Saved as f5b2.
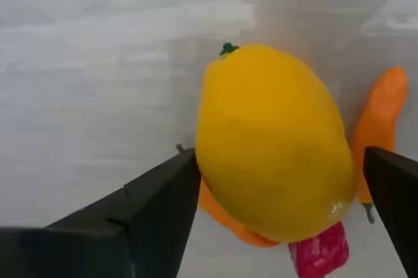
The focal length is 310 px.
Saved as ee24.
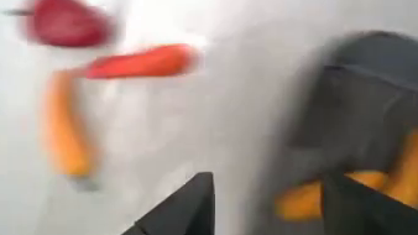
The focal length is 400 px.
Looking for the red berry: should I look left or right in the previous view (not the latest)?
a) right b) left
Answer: a
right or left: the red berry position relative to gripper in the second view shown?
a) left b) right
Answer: a
